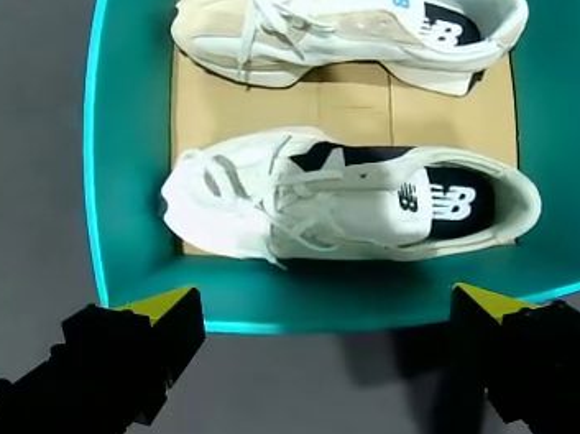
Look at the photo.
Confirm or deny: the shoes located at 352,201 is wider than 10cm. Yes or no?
No
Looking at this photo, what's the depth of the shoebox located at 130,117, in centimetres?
Close to 22.6cm.
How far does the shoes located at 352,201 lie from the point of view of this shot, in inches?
Somewhere near 9.0in.
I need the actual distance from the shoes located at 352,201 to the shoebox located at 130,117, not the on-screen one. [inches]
~6.7in
